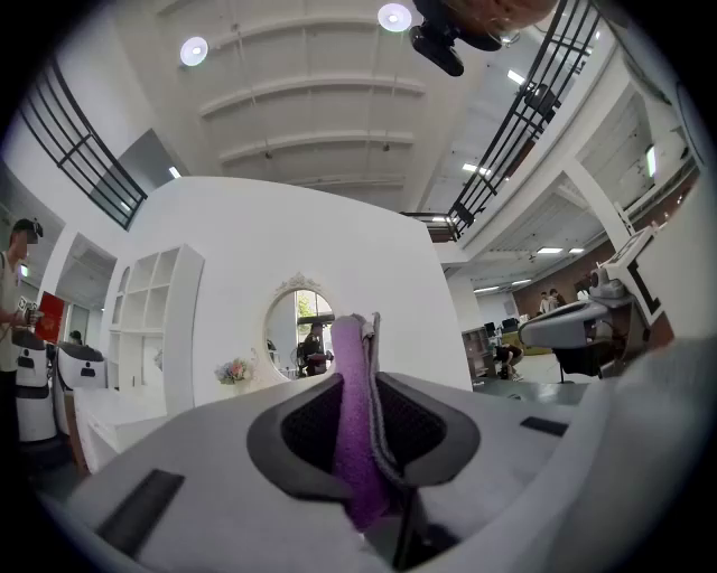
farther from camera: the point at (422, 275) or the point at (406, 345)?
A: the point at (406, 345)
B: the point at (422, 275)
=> B
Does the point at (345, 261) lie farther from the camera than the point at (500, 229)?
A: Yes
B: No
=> B
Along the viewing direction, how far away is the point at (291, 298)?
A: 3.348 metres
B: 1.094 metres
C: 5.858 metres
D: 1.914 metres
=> B
